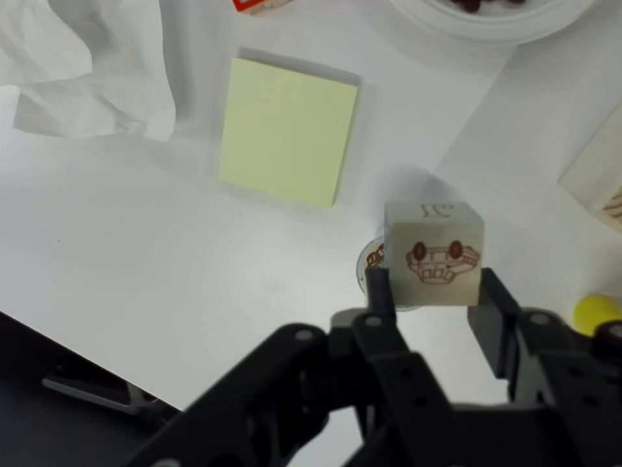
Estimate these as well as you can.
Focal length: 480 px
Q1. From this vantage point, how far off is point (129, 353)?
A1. I'd estimate 38.9 cm.

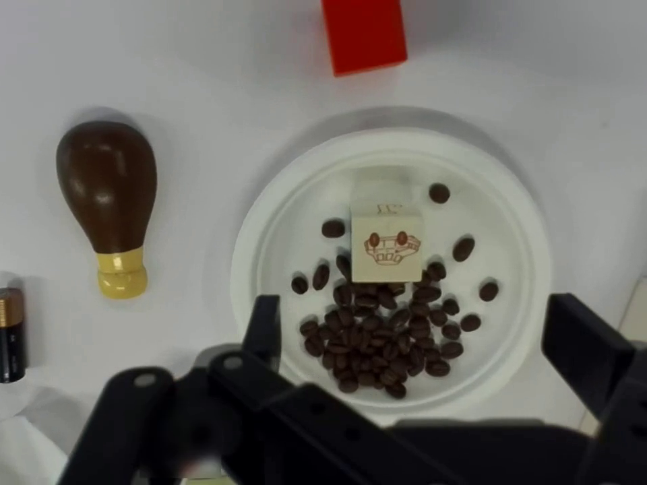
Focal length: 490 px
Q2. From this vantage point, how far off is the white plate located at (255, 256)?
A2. I'd estimate 23.5 cm.

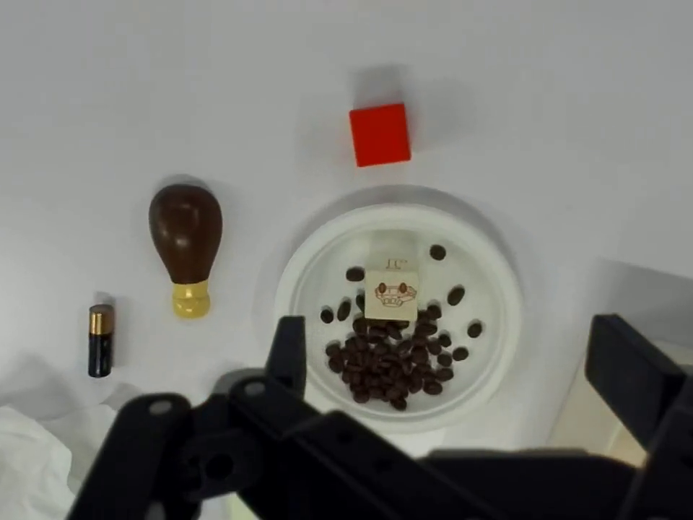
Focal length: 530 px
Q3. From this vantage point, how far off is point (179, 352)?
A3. I'd estimate 35.7 cm.

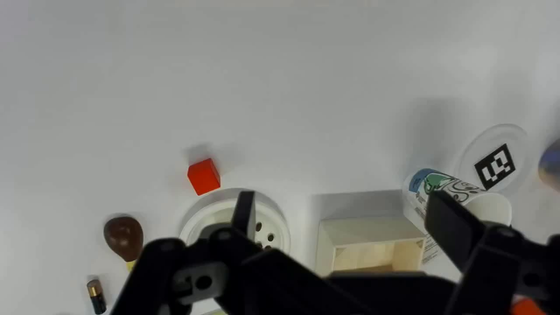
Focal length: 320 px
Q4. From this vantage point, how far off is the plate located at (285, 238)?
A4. I'd estimate 44.3 cm.

